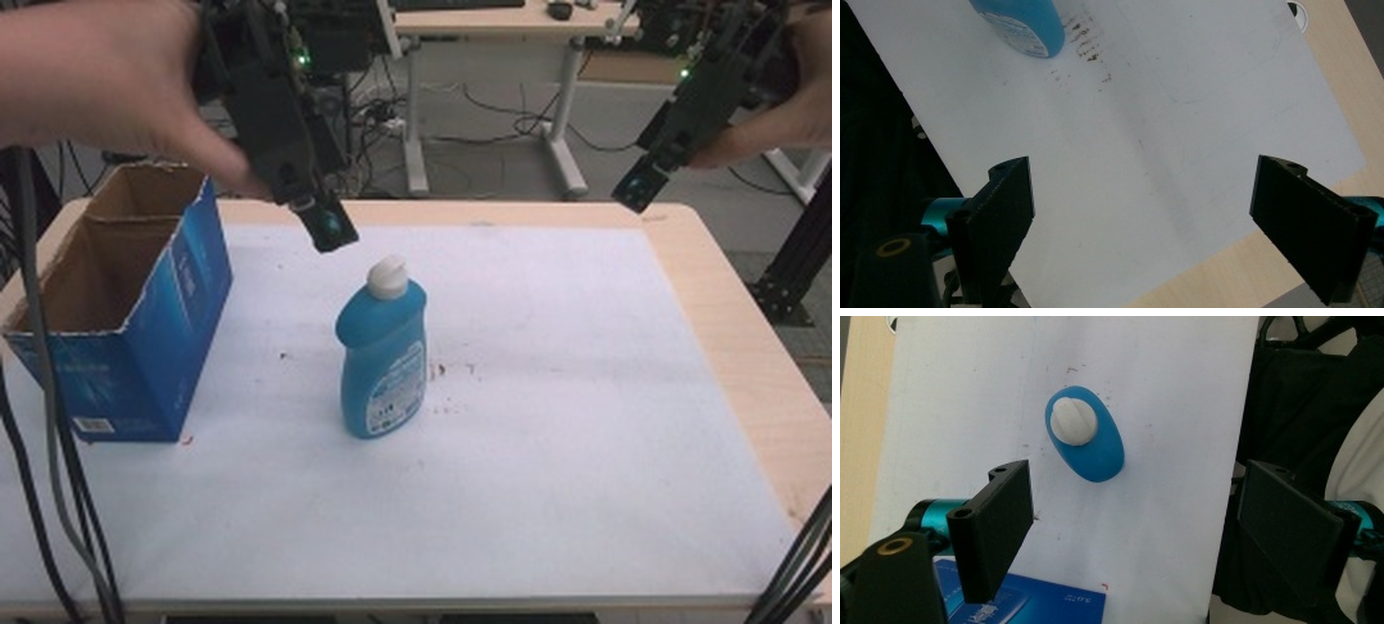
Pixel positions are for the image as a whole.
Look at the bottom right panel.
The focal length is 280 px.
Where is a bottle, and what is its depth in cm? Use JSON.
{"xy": [1087, 435], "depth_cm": 19.6}
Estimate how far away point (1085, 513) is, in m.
0.39
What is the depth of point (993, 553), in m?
0.08
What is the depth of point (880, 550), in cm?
6.3
